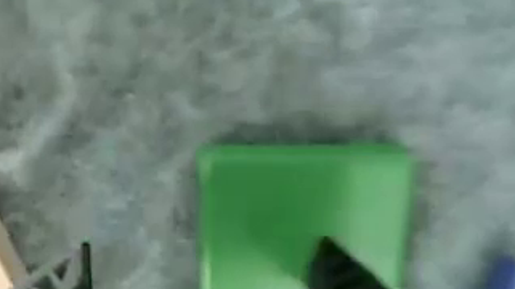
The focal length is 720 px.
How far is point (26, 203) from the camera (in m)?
0.131
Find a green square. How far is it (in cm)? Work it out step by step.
Location: (275, 199)
Endpoints: (200, 246), (405, 243)
Apparent span = sqrt((405 - 200)^2 + (246 - 243)^2) = 205 px
Real span: about 3.5 cm
Depth = focal length * real span / apparent span = 720 * 3.5 / 205 = 12.3 cm
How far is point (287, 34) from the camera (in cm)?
12.2
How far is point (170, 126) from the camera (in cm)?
12.7
